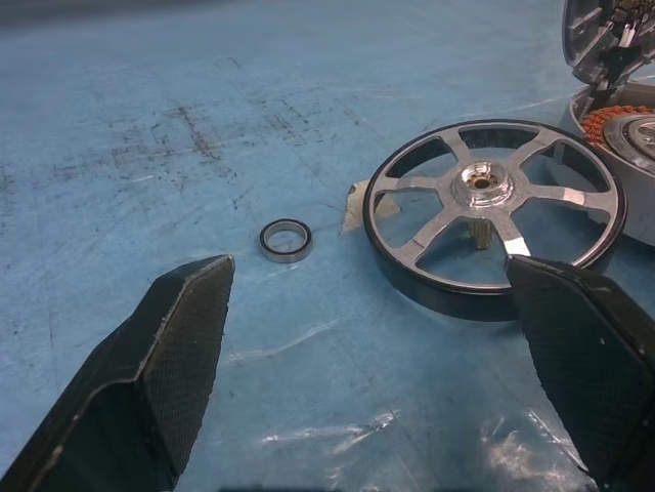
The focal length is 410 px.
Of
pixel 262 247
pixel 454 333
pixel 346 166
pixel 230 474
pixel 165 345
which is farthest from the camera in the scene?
pixel 346 166

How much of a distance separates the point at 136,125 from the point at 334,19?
0.663ft

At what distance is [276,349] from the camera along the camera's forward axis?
0.412 feet

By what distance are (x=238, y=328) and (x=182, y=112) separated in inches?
5.81

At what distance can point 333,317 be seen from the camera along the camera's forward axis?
13.4cm

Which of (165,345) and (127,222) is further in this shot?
(127,222)

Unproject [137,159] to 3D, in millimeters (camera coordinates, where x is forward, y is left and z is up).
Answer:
(193, 92, 42)

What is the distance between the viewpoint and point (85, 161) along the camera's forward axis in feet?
0.627

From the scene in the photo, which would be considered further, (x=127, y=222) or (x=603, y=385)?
(x=127, y=222)

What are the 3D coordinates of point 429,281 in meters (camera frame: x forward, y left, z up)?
(0.124, -0.031, -0.010)

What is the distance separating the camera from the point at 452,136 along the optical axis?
0.160 metres

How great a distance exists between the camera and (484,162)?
0.144m

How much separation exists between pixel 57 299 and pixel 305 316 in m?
0.087

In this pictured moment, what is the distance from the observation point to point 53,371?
0.397ft

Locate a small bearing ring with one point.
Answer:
[285,241]

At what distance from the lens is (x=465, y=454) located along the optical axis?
0.105 meters

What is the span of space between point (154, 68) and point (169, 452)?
26.3cm

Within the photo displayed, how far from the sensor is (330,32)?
1.027ft
